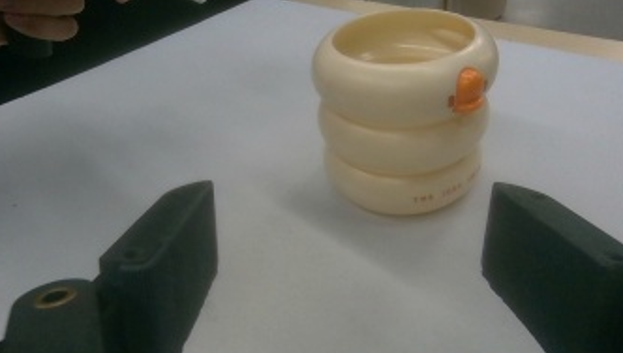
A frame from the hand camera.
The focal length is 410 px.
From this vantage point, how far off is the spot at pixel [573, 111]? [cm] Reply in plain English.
Around 32.2 cm.

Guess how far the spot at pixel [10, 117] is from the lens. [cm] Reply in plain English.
Around 43.7 cm.

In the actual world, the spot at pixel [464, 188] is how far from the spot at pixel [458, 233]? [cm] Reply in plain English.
Looks like 2.8 cm.

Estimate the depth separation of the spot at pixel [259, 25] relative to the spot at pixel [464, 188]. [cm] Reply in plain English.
31.3 cm behind.

